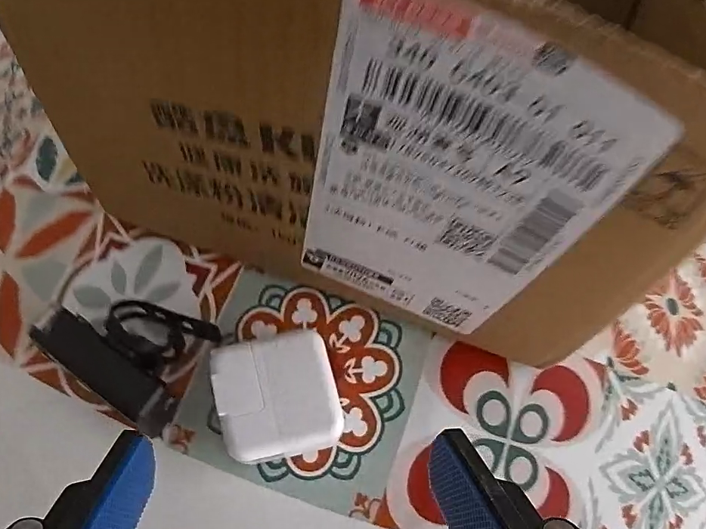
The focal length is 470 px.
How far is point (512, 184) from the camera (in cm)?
10.5
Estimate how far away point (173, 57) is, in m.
0.112
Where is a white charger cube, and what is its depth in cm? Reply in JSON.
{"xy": [272, 388], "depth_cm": 16.7}
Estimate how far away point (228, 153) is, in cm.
14.1
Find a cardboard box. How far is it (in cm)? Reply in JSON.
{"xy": [171, 16], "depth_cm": 9.9}
